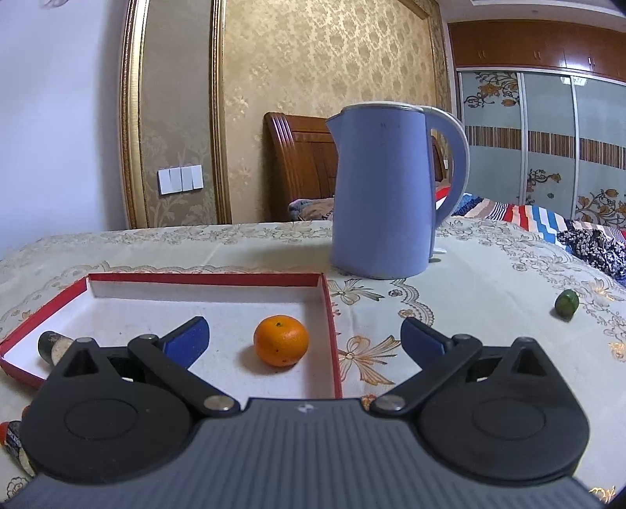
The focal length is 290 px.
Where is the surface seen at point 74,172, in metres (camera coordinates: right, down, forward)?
(-0.830, -0.272, 0.778)

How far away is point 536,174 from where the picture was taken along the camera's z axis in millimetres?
2386

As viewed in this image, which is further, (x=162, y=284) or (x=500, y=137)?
(x=500, y=137)

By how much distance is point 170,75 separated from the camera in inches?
34.06

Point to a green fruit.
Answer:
[567,304]

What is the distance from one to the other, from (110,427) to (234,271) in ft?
1.247

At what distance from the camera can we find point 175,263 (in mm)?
446

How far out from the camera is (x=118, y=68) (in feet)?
2.388

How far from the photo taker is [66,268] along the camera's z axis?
0.431m

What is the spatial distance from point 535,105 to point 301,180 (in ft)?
9.705

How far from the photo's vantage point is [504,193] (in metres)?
2.770

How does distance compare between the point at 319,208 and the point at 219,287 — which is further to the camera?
the point at 319,208

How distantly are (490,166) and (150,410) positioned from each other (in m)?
3.684

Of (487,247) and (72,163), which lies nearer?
(487,247)

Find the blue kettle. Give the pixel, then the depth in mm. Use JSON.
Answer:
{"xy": [381, 192], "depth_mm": 360}

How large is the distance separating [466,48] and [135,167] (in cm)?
368.2

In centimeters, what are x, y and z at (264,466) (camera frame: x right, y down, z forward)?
(-0.7, 3.7, 3.9)

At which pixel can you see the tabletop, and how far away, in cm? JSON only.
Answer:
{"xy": [488, 282], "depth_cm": 34.4}

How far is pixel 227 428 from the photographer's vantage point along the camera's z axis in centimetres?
4.8

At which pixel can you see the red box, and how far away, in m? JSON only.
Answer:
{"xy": [204, 279], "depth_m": 0.318}

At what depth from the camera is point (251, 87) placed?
1.151 metres
